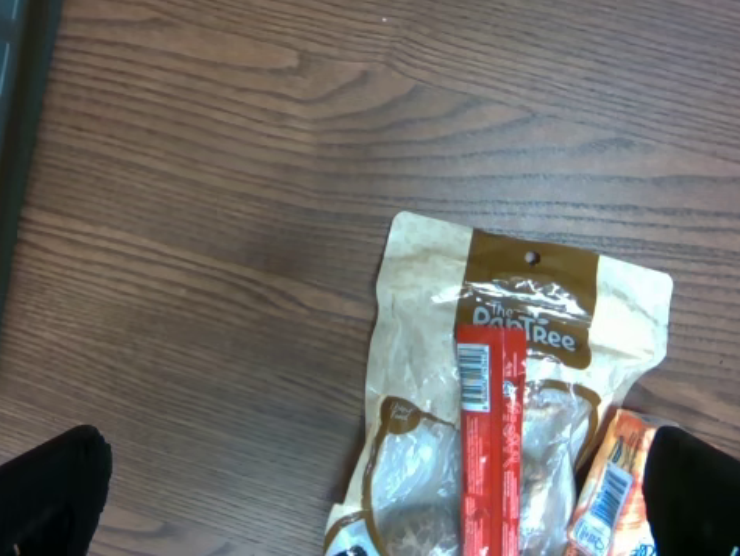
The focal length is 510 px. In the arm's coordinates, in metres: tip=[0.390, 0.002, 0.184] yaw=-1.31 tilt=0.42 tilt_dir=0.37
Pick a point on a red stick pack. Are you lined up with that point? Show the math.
Red stick pack: at (489, 345)
Where the gripper would land: (382, 325)
Gap right in the picture ≈ 0.052 m
Gap up in the picture ≈ -0.006 m
Picture right, in the arm's axes = (cos(yaw), sin(yaw)) = (cos(-1.31), sin(-1.31)) = (0.258, -0.966)
Picture up, in the arm's axes = (-sin(yaw), cos(yaw)) = (0.966, 0.258)
Move = gap right × picture right + gap up × picture up = 0.052 × (0.258, -0.966) + (-0.006) × (0.966, 0.258) = (0.008, -0.052) m
Goal = tip + move = (0.390, 0.002) + (0.008, -0.052) = (0.398, -0.050) m
Length of the move = √(0.008² + (-0.052)²) = 0.053 m
Lined up (within 0.02 m)? 0.053 ≥ 0.02, so no
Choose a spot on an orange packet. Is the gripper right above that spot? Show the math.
Orange packet: at (608, 530)
Where the gripper would land: (382, 325)
Gap right in the picture ≈ 0.114 m
Gap up in the picture ≈ -0.097 m
Picture right, in the arm's axes = (cos(yaw), sin(yaw)) = (cos(-1.31), sin(-1.31)) = (0.258, -0.966)
Picture up, in the arm's axes = (-sin(yaw), cos(yaw)) = (0.966, 0.258)
Move = gap right × picture right + gap up × picture up = 0.114 × (0.258, -0.966) + (-0.097) × (0.966, 0.258) = (-0.064, -0.135) m
Goal = tip + move = (0.390, 0.002) + (-0.064, -0.135) = (0.326, -0.133) m
Length of the move = √((-0.064)² + (-0.135)²) = 0.149 m
Lined up (within 0.02 m)? 0.149 ≥ 0.02, so no
